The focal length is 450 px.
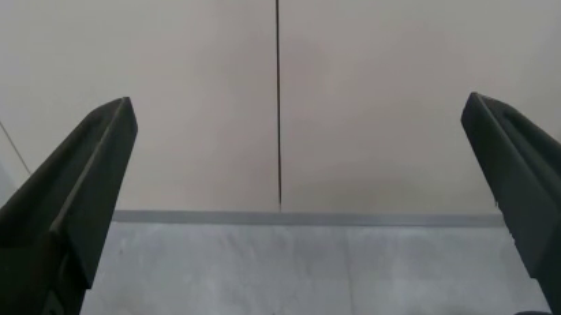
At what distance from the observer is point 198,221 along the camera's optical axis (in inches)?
32.58

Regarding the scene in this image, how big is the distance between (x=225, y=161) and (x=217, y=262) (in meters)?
0.229

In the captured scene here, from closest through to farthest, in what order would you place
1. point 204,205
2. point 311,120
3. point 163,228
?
point 311,120, point 204,205, point 163,228

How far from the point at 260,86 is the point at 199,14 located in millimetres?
115

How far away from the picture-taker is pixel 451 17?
0.472 m

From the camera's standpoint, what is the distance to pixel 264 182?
66.7cm

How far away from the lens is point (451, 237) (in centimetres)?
81.6

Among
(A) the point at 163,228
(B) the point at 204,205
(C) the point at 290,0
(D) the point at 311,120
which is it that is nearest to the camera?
(C) the point at 290,0

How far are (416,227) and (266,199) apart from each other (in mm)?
308

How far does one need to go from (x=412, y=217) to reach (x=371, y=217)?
7.3 centimetres

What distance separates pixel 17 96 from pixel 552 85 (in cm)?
65.9

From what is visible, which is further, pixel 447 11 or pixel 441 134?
pixel 441 134

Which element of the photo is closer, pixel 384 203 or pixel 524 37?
pixel 524 37

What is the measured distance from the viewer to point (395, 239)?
81.6 cm

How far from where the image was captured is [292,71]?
0.522 meters

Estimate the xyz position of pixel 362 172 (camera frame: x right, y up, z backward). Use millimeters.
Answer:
(117, -20, -656)

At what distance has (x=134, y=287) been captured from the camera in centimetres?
74.8

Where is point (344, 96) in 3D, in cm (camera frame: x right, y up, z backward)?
(7.8, 7.7, -55.1)

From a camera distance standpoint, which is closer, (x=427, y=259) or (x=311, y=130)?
(x=311, y=130)

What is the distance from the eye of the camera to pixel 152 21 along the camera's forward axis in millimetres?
471

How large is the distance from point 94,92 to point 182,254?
354 mm

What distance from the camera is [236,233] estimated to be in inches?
32.12

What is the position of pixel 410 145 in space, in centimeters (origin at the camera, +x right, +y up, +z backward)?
(17.6, 1.8, -61.6)
